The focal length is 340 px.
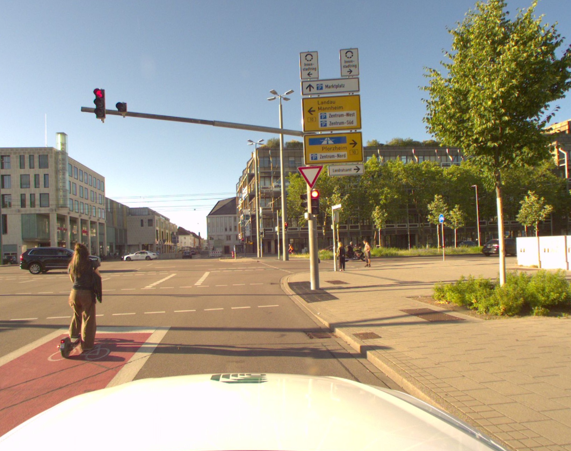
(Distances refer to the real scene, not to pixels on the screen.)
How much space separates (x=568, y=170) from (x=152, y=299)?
92423 mm

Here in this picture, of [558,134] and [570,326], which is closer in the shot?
[570,326]

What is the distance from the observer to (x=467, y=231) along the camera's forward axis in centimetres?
7600

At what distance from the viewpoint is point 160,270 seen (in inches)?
822

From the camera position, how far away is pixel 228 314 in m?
7.41

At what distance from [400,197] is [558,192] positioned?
98.1 feet

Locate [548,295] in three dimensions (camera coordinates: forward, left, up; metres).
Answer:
(7.16, -4.84, -1.33)

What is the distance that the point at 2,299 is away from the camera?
909 centimetres

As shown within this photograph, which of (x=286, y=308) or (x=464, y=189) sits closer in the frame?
(x=286, y=308)

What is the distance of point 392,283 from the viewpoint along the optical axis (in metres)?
12.2

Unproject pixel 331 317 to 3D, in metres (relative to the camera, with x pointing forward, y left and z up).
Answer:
(6.97, -0.88, -1.84)

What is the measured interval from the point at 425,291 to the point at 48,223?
231 feet

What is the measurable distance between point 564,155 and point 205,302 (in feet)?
308

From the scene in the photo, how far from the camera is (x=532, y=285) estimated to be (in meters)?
7.19

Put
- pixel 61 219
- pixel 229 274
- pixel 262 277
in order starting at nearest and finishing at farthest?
pixel 262 277
pixel 229 274
pixel 61 219

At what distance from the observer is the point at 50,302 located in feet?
28.5

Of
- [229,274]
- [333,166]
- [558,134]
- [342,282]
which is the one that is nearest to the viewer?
[558,134]

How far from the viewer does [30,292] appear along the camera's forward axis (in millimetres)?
10553

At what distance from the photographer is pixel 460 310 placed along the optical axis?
7411mm

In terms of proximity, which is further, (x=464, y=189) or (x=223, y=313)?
(x=464, y=189)

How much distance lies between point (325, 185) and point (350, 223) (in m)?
11.9

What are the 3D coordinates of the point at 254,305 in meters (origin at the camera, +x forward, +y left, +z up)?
(8.49, 0.82, -2.01)

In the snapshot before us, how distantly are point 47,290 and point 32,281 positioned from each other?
5651 millimetres
